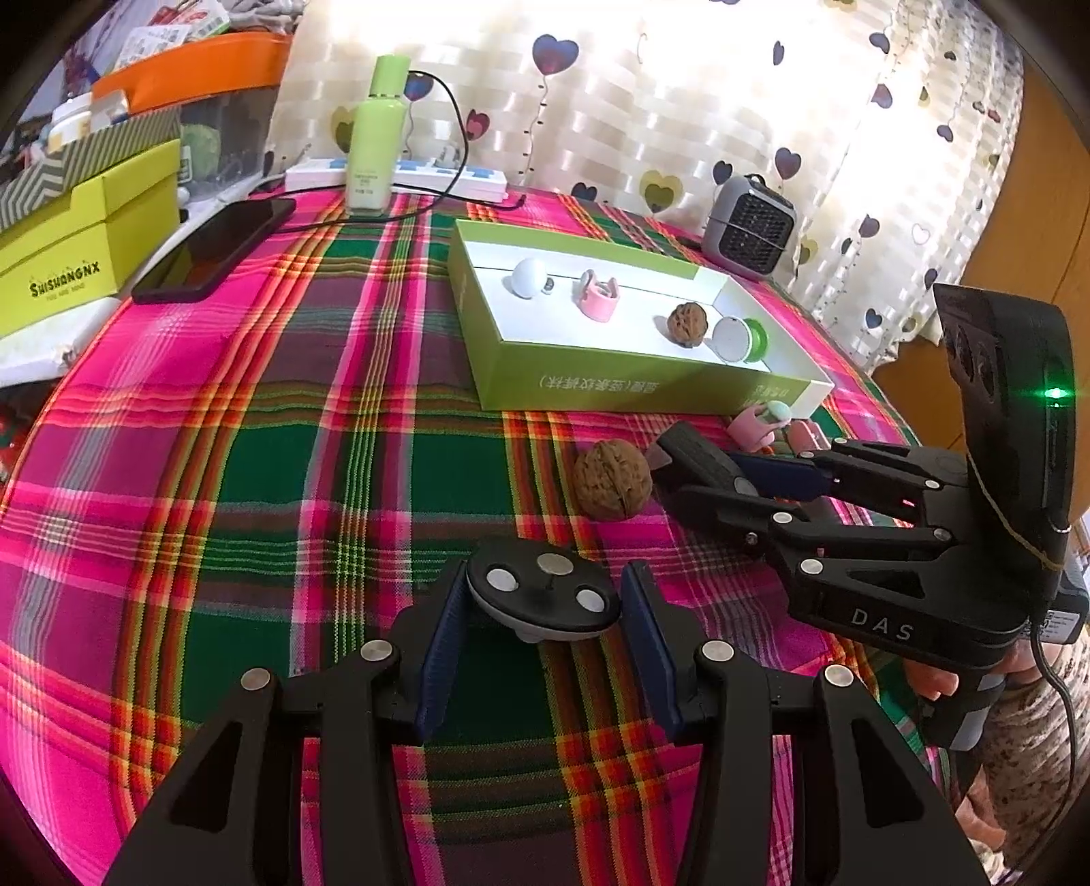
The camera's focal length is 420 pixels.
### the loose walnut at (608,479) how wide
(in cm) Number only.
2.9

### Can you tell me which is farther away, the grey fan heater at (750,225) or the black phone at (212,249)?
grey fan heater

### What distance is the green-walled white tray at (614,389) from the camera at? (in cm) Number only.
18.6

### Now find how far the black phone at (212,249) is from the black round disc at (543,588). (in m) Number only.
0.314

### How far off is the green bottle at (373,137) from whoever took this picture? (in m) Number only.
0.247

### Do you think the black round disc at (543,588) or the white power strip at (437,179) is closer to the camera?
black round disc

